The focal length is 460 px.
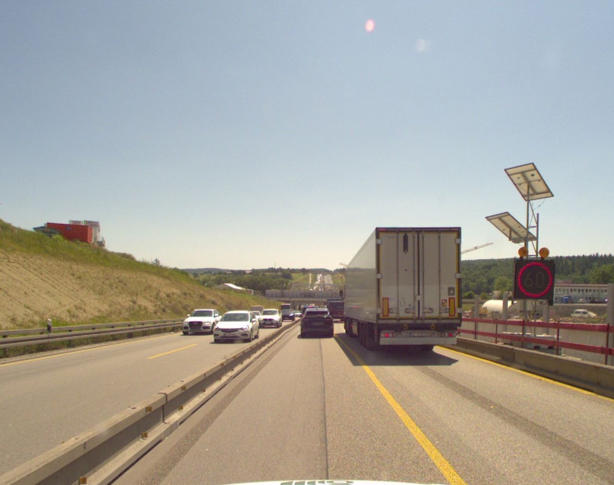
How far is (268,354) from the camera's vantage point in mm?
15252

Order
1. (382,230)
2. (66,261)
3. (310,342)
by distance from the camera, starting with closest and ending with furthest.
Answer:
1. (382,230)
2. (310,342)
3. (66,261)

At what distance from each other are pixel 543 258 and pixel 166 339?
1857cm

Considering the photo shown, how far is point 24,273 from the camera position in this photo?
29.6m

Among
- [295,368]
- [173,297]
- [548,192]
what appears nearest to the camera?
[295,368]

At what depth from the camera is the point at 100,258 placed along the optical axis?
164ft

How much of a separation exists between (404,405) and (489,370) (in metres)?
4.99

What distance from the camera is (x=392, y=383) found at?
884 cm

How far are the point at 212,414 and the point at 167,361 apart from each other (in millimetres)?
7768

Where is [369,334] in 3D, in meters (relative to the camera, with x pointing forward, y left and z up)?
(15.92, -2.24, -3.25)

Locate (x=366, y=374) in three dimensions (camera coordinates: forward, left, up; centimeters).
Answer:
(1025, -139, -302)

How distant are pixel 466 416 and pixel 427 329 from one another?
9.26 m

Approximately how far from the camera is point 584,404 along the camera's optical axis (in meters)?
6.92

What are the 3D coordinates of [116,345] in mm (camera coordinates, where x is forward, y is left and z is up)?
(20098, 8503, -4582)

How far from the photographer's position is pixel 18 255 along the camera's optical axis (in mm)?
32511

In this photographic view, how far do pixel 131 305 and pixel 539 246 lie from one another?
33.3 m

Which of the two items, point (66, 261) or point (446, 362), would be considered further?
point (66, 261)

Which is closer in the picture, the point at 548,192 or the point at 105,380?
the point at 105,380

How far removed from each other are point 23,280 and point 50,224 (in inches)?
1949

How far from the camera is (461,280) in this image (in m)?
13.5

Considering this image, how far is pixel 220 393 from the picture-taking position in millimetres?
8048

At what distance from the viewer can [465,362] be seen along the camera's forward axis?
1260 centimetres
